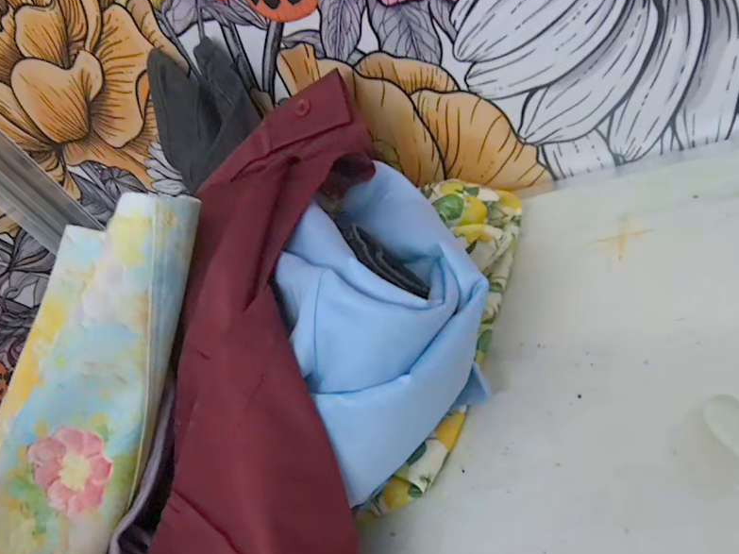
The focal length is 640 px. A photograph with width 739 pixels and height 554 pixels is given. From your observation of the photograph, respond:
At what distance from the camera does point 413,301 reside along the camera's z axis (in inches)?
11.01

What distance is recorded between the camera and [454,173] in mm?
503

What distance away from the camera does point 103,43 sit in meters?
0.53

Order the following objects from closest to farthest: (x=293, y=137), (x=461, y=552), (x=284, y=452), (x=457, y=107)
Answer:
1. (x=284, y=452)
2. (x=461, y=552)
3. (x=293, y=137)
4. (x=457, y=107)

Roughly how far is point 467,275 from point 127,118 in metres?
0.40

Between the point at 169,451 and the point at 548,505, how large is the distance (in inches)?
7.87

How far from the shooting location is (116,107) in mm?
577

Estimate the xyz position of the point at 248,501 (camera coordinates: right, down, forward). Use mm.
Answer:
(-53, 93, 267)

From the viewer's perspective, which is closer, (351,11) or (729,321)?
(729,321)

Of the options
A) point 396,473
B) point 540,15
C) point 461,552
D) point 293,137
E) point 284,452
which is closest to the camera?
point 284,452

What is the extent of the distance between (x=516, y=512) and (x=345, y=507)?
0.09 meters

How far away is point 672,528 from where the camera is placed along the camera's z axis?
10.13 inches

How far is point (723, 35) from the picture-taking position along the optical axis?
14.65 inches

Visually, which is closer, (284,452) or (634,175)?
(284,452)

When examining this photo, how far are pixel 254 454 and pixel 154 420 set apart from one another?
0.265 feet

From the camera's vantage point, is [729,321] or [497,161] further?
[497,161]

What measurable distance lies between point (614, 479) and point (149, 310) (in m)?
0.24

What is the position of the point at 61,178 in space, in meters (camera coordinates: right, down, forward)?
(-0.312, -0.086, 0.676)

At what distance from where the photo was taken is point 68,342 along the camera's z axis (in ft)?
1.05

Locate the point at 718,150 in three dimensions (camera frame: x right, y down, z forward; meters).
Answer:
(0.210, -0.067, 0.392)

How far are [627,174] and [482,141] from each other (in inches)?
4.18

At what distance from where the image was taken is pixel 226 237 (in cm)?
33.0

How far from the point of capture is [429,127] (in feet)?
1.58
